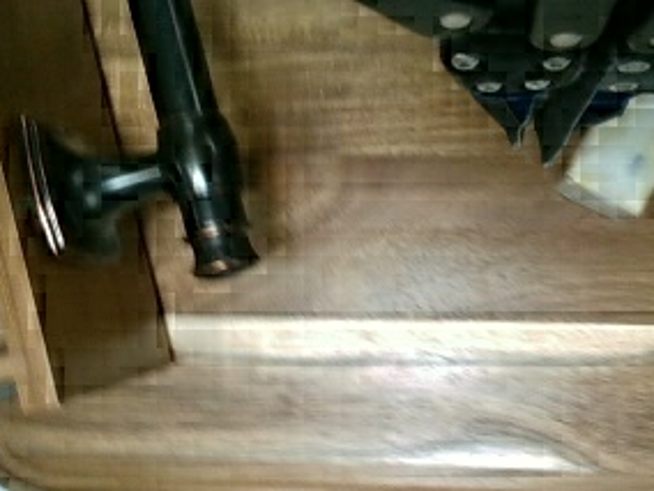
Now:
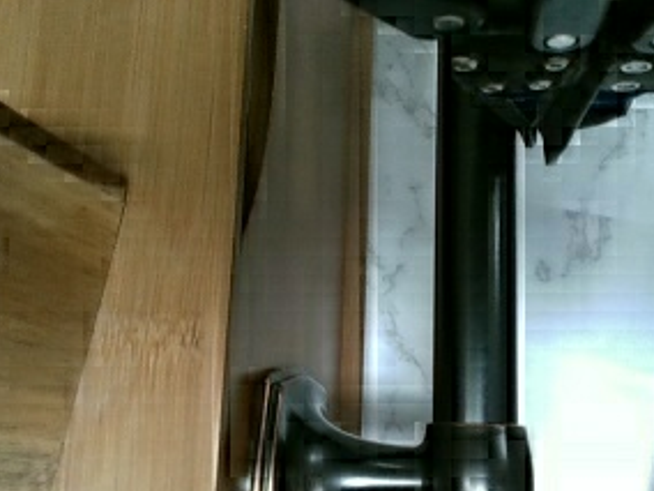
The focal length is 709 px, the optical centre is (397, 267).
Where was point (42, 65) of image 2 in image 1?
out of view
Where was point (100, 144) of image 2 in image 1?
out of view
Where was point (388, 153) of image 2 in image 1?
out of view
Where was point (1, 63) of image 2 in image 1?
out of view
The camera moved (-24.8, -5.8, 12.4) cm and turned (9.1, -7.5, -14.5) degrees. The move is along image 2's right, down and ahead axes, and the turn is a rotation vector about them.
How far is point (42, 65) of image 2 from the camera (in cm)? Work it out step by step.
Same point in image 1: out of view, so can't triangulate
Depth by eye ~ 15.9 cm
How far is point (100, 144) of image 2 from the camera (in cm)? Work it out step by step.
Same point in image 1: out of view, so can't triangulate
Depth by eye ~ 15.3 cm
